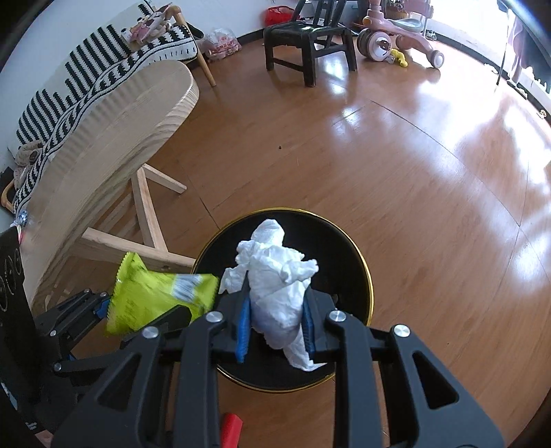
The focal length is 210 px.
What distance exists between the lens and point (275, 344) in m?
0.099

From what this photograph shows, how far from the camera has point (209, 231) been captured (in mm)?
620

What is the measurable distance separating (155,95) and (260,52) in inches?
64.60

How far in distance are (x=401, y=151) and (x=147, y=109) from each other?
71.6 cm

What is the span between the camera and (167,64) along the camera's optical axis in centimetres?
25.4

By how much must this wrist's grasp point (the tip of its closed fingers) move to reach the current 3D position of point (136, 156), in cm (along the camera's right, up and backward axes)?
(-11.2, 9.1, -0.5)

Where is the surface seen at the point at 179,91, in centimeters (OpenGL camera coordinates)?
(-9.4, 12.9, -15.8)

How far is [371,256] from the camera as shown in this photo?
487 mm

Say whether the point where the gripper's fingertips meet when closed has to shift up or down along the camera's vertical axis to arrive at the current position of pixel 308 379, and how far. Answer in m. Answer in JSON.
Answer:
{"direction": "down", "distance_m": 0.148}

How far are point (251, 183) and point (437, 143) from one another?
2.327ft

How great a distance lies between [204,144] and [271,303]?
871 mm

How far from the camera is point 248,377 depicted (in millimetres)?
219

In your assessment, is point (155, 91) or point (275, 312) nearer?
point (275, 312)

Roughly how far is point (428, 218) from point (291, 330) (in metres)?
0.583

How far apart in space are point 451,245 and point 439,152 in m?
0.363

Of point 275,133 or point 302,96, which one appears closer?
point 275,133

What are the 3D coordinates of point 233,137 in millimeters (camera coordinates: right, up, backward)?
(-173, 355, -788)

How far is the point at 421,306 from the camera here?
402 millimetres

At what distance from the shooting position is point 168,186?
65.4 cm

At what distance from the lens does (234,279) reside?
0.366 ft

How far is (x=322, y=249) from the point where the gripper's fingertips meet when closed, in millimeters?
184

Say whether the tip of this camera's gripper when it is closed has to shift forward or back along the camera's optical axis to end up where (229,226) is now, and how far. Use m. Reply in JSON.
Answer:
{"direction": "forward", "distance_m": 0.171}

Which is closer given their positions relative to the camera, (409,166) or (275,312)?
(275,312)

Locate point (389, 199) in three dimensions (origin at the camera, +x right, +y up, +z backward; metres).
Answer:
(0.321, 0.074, -0.538)

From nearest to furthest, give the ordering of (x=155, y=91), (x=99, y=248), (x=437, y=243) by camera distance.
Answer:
(x=155, y=91), (x=99, y=248), (x=437, y=243)

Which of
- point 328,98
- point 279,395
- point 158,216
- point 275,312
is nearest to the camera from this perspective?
point 275,312

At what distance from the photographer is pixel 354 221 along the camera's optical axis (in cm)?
53.6
